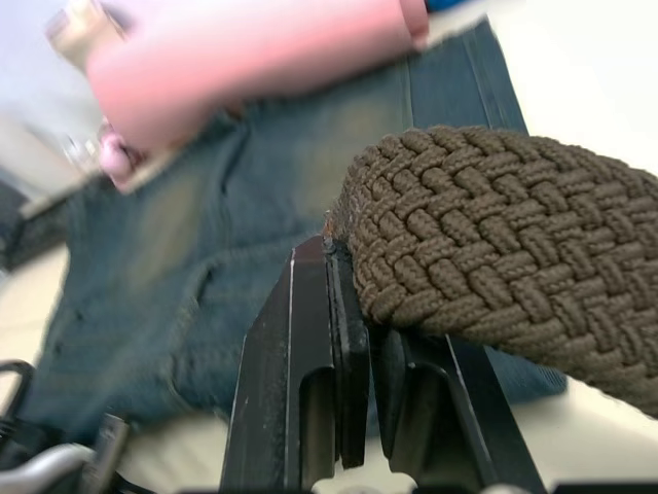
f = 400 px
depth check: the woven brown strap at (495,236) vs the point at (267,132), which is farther The point at (267,132).
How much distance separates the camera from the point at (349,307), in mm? 66 mm.
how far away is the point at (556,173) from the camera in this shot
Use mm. 61 mm.
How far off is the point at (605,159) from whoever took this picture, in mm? 63 mm.
